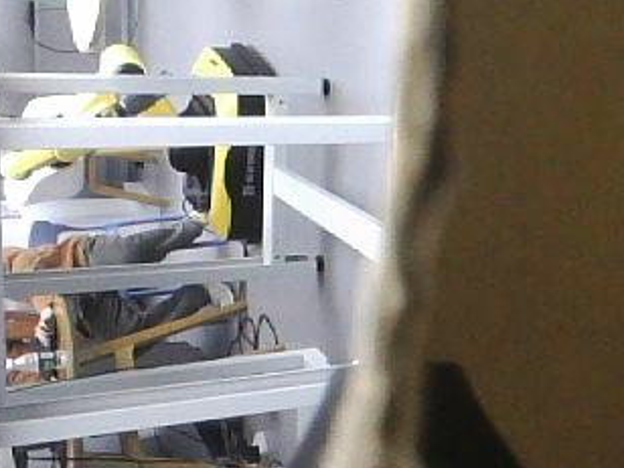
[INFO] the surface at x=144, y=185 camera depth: 4.76 meters
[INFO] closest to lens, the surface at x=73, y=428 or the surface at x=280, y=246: the surface at x=73, y=428
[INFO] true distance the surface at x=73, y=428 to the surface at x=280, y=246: 1.67 meters
